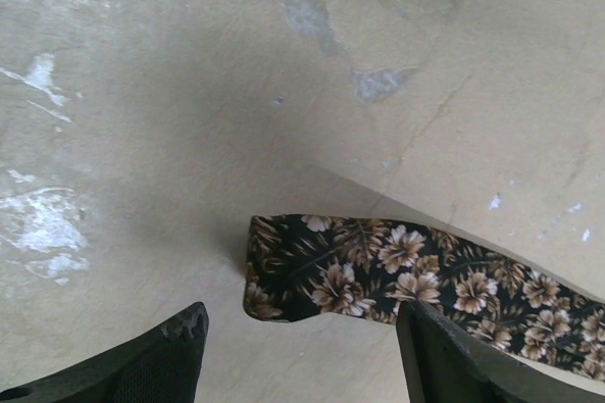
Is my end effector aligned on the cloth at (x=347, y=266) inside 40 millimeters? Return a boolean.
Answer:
True
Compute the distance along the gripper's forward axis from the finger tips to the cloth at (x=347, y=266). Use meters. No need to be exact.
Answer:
In the pointing direction, the distance still to close between the jaws and the cloth at (x=347, y=266) is 0.04 meters.
